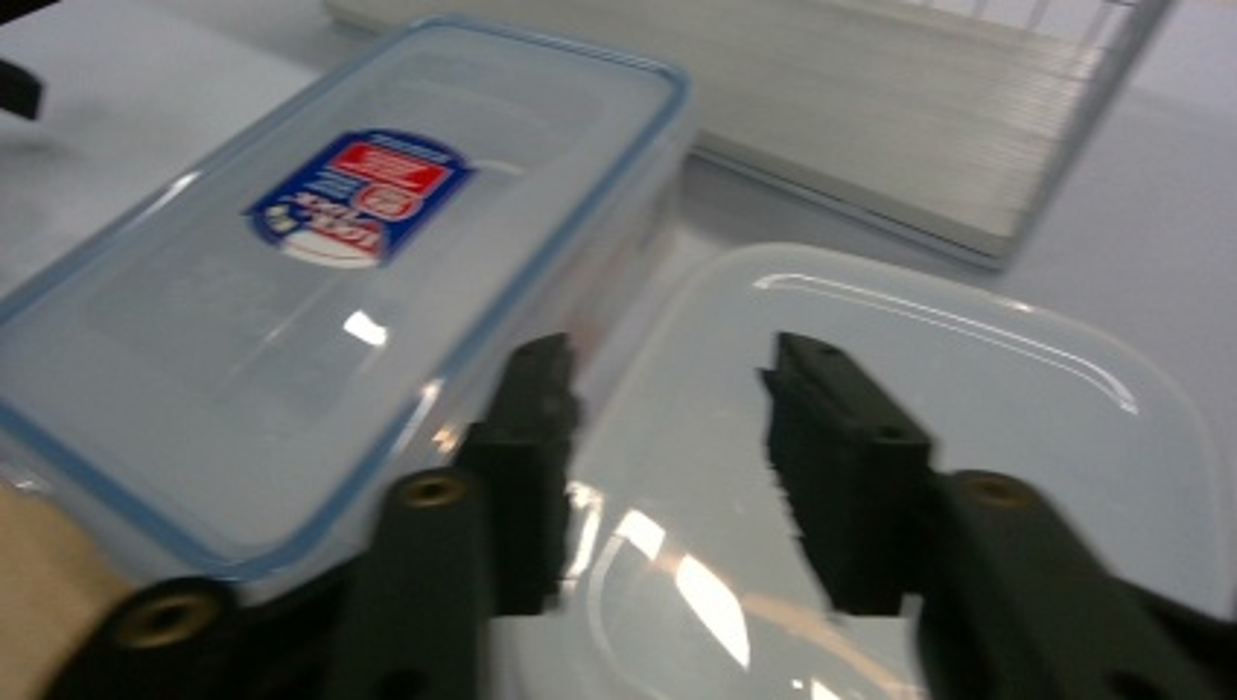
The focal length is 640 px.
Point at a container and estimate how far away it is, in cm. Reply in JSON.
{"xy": [255, 351], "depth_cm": 15.0}
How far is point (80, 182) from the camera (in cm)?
30.6
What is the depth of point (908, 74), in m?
0.29
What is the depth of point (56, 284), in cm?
16.5
